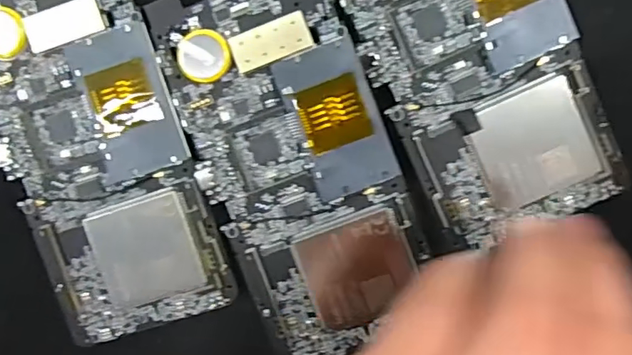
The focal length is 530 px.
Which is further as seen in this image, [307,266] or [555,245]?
[307,266]

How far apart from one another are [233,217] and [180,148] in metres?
0.034

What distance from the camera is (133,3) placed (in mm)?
196

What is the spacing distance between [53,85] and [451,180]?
0.161 metres

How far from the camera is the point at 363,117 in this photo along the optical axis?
0.659 feet

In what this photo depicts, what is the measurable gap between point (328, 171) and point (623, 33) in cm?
13.0

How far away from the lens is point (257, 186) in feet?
0.681

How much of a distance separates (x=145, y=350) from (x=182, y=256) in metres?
0.044

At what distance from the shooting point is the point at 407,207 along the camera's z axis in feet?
0.689

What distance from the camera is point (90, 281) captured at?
0.215 meters

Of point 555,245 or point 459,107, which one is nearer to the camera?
point 555,245

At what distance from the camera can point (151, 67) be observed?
19.8 cm

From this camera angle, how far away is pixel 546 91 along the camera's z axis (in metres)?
0.200

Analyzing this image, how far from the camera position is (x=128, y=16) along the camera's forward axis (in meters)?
0.196

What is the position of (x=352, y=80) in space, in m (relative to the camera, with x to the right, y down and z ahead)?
(0.013, -0.037, 0.198)

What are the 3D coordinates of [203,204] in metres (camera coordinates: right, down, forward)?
(-0.045, 0.011, 0.209)

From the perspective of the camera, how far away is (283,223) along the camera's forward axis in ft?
0.691

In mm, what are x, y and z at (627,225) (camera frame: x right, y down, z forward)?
(119, 18, 211)

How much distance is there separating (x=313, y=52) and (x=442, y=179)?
0.231 ft

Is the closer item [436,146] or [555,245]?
[555,245]

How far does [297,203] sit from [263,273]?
0.031 meters
